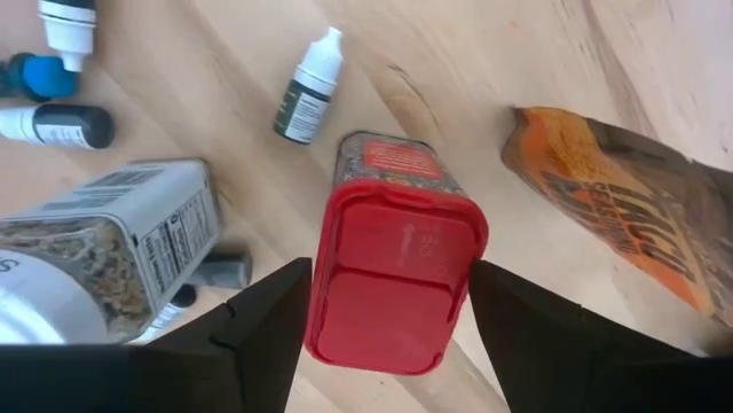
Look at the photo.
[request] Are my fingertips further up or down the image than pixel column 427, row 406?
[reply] up
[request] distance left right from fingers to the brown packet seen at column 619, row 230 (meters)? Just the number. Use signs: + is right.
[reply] 0.068
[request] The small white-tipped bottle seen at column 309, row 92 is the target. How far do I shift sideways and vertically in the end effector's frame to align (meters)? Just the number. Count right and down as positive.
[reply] [-0.033, -0.046]
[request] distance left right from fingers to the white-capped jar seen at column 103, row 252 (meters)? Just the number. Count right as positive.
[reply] -0.088
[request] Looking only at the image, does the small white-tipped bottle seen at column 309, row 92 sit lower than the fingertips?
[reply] no
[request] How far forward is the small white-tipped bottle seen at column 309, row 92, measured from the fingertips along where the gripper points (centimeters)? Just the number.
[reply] 6.5
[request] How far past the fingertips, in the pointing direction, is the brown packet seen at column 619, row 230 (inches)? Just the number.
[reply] 0.3
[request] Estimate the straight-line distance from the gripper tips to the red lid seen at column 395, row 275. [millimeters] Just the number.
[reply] 4
